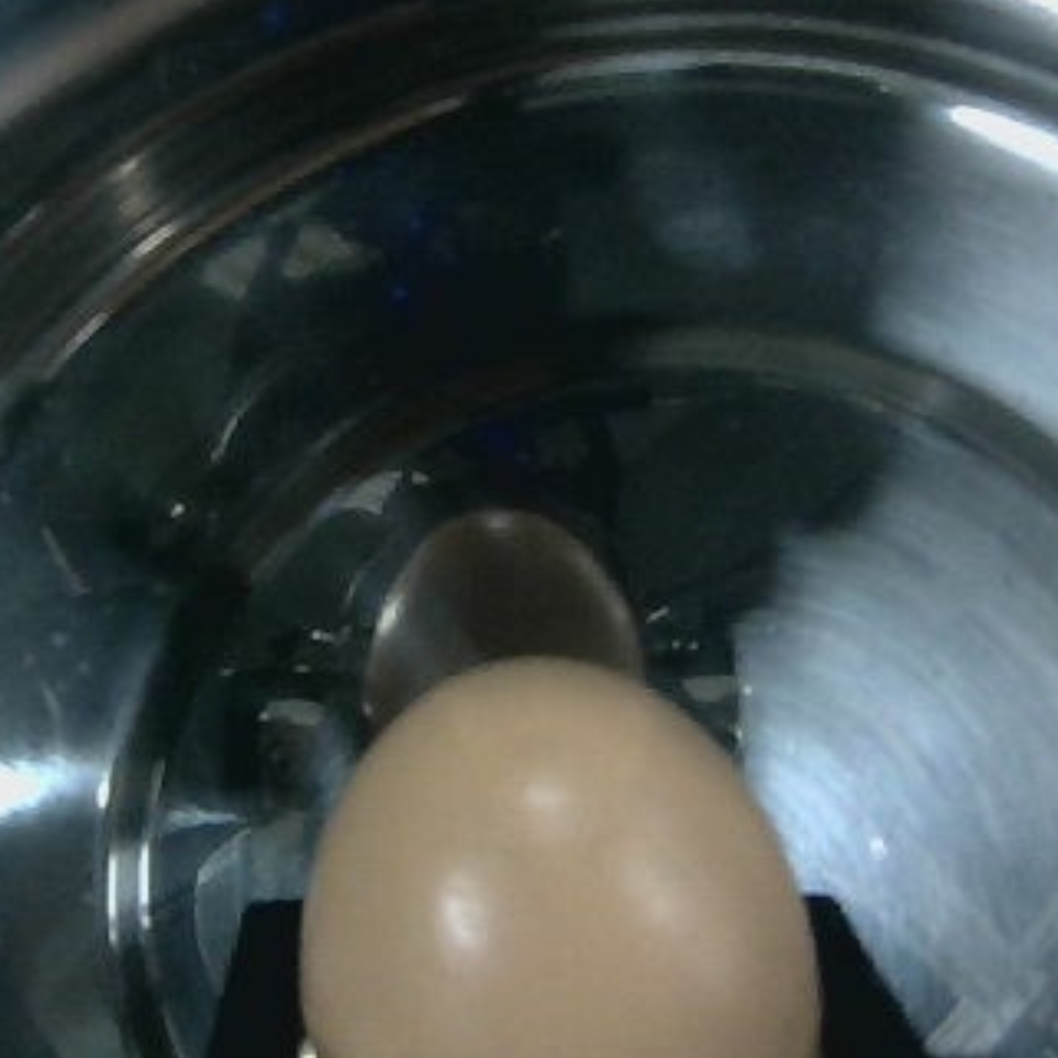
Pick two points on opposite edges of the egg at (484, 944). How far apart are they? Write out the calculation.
Real size ≈ 4.4 cm
Endpoints: (304, 944), (812, 944)
Size in the image = 812 − 304 = 508 px
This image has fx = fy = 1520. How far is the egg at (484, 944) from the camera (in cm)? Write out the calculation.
Depth = focal length × real size ÷ size in the image = 1520 × 4.4 ÷ 508 = 13.2 cm
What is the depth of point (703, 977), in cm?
12.3
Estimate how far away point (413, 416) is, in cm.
25.0
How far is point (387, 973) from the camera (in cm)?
12.7
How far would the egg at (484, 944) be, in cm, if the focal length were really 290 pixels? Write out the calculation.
Depth = focal length × real size ÷ size in the image = 290 × 4.4 ÷ 508 = 2.5 cm
